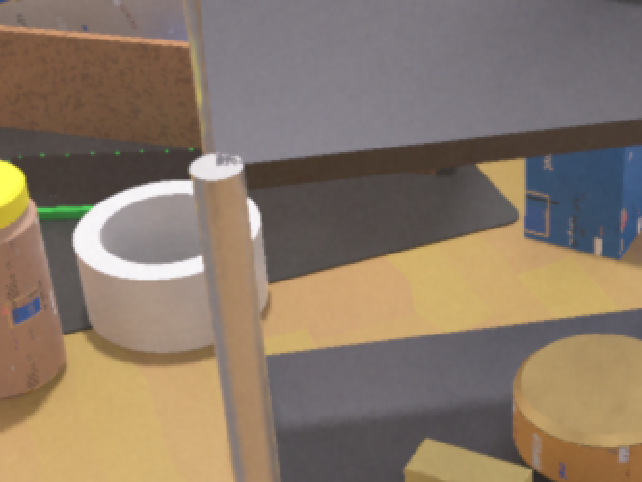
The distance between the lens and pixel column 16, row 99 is 103.0 centimeters.
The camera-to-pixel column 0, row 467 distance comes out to 73.4 centimeters.
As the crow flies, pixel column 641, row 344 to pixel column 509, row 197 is 22.9 centimeters.
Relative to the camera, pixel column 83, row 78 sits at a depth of 100.0 centimeters.
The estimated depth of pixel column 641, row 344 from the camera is 70.8 centimeters.
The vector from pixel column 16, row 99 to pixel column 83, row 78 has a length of 6.0 centimeters.
